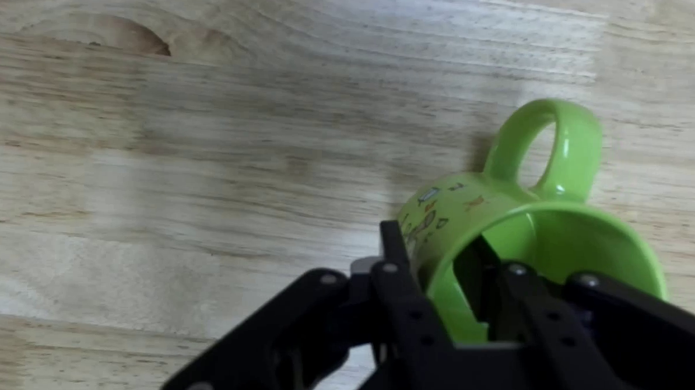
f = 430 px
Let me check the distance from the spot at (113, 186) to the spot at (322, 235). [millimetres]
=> 115 mm
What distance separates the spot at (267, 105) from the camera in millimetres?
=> 225 mm
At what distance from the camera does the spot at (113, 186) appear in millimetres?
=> 231 mm
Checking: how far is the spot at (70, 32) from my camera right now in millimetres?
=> 218 mm
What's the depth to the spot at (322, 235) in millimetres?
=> 237 mm
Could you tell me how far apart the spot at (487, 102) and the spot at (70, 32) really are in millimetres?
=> 215 mm
